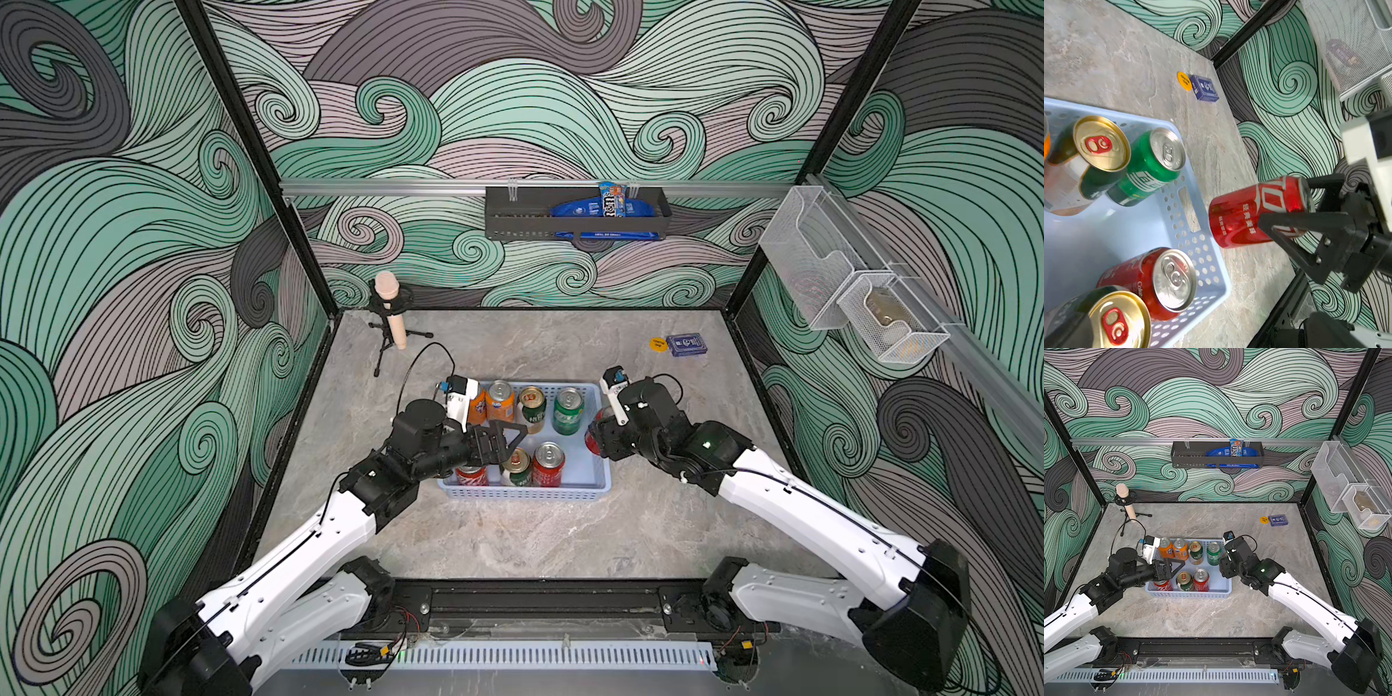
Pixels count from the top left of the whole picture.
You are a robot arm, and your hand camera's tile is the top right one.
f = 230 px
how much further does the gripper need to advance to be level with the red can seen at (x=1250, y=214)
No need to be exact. 15 cm
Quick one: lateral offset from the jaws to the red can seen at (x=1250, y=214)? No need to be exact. right by 6 cm
